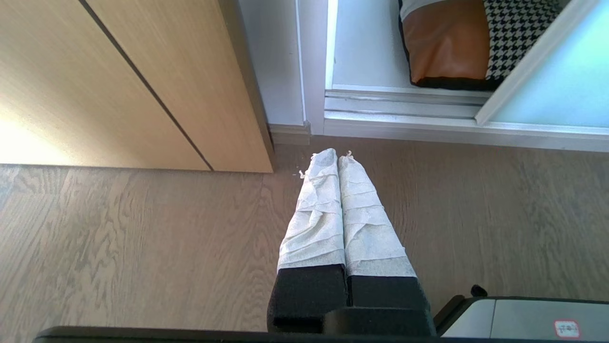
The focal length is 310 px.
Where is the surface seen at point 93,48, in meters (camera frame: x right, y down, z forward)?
(-0.283, -0.168, 0.407)

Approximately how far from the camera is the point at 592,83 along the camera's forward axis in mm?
617

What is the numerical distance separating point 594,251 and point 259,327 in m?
0.79

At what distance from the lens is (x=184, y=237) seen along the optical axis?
0.74m

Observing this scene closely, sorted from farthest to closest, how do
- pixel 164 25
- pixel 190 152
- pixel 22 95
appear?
pixel 190 152
pixel 22 95
pixel 164 25

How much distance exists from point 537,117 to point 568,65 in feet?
0.56

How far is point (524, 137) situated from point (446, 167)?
0.21 metres

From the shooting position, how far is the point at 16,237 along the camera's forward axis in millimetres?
740

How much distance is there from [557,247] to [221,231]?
0.80 m

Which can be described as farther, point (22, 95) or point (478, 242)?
point (478, 242)

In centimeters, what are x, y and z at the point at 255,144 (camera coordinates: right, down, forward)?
(-10.3, -6.4, 63.7)

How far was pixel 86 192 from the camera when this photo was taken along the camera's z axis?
0.78 metres

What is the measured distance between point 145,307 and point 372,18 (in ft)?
3.15

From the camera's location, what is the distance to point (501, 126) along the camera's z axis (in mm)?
767

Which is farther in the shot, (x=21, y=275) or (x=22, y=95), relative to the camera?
(x=21, y=275)

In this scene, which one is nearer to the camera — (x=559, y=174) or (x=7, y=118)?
(x=7, y=118)

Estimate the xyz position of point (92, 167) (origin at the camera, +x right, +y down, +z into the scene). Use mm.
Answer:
(-563, -21, 808)

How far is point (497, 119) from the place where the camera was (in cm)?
75.4

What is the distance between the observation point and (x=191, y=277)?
0.70m

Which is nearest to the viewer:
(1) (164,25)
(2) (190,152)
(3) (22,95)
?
(1) (164,25)

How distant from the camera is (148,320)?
26.31 inches

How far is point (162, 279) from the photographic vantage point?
702mm

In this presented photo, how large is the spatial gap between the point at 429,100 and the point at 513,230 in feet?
1.23
